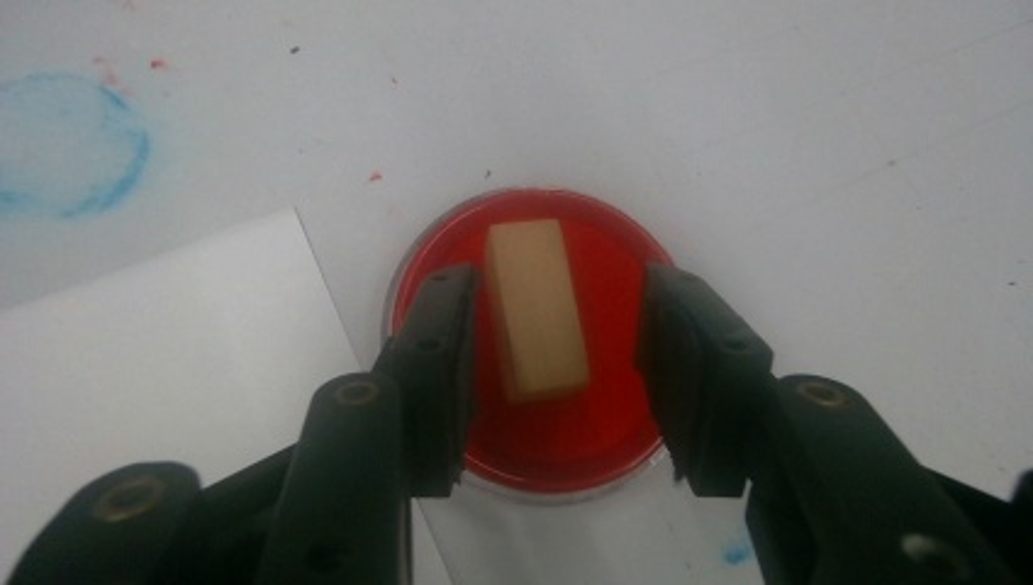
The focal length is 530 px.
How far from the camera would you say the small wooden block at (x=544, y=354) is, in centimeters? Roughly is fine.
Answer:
Close to 11 cm.
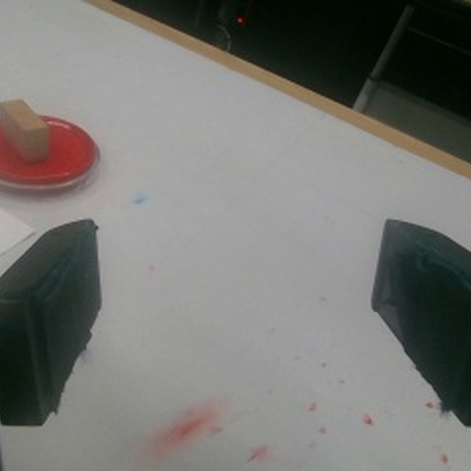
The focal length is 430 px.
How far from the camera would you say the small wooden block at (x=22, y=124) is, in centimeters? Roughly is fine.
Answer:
Close to 25 cm.
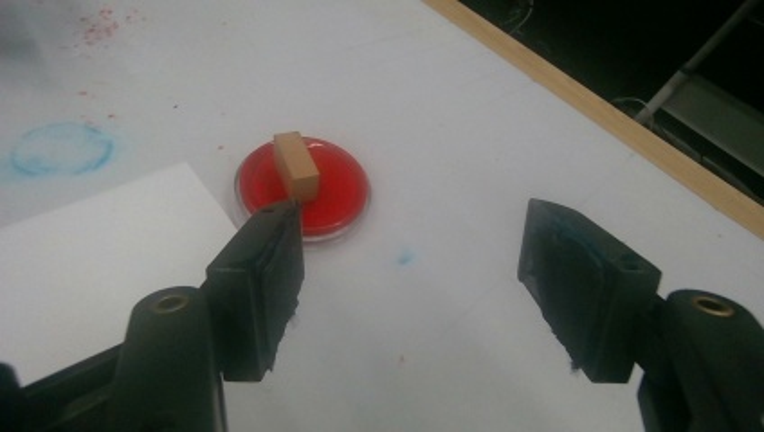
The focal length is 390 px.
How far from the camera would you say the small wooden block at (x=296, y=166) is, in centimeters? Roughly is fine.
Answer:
Close to 21 cm.
